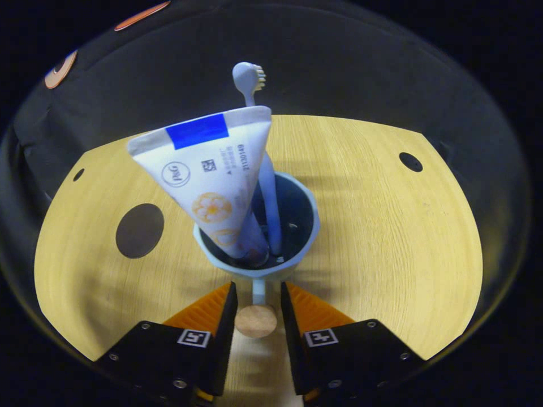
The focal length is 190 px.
| farther target (the spot at (369, 115), the round dark coaster at (139, 230)) | the spot at (369, 115) |
| estimated depth of the spot at (285, 158) | 276 millimeters |
| depth of the wooden desktop at (390, 237) | 200 millimeters |
| the spot at (140, 316) vs the spot at (303, 131) nearer | the spot at (140, 316) |
| estimated depth of the spot at (375, 187) | 244 millimeters |
